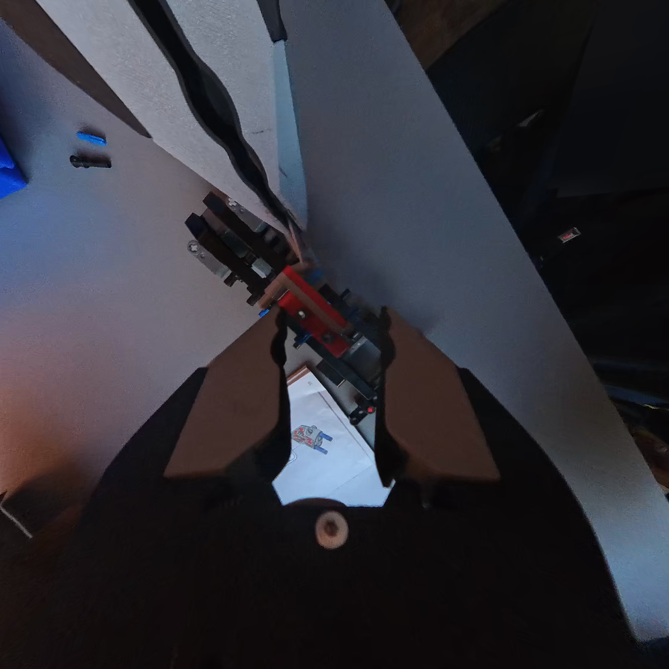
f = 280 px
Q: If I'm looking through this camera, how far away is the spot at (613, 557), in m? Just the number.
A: 0.25
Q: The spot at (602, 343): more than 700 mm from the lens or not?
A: nope
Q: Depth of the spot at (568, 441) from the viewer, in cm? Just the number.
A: 23
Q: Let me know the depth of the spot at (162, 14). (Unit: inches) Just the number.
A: 4
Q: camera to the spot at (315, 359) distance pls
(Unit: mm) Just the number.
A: 224
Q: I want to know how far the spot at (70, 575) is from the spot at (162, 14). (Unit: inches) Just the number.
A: 6
